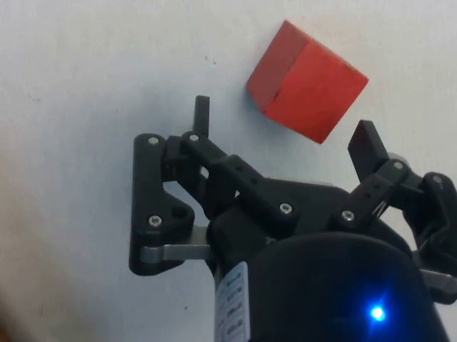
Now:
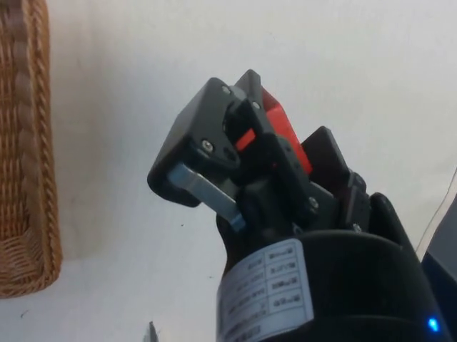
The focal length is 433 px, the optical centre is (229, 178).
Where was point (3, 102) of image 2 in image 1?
out of view
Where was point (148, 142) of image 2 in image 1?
[98, 231]
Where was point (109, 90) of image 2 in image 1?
[20, 188]
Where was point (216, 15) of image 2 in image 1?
[114, 59]
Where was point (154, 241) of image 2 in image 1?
[159, 328]
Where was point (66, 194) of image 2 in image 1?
[29, 306]
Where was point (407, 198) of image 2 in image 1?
out of view
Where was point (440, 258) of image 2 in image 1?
out of view
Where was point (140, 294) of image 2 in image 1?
out of view
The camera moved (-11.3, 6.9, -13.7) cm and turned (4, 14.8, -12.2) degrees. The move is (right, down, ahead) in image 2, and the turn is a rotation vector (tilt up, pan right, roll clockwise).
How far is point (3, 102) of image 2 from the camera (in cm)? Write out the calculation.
Same point in image 1: out of view, so can't triangulate
Depth by eye ≈ 36.9 cm
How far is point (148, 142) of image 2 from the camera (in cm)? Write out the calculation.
Same point in image 1: (98, 231)
Lens distortion: small
With the camera's turn undone = (98, 231) rotated by (-4, -14.8, 12.2) degrees = (-52, 225)
Parallax in x = -52 - 148 = -200 px
Pixels from centre = -52 - 229 = -281 px
Depth = (focal length × move right - pixels from centre × move ahead) / parallax = (433 × (-11.3) - (-281) × (-13.7)) / (-200) = (-4892.9 - 3849.7) / (-200) = -8742.6 / (-200) = 43.7 cm
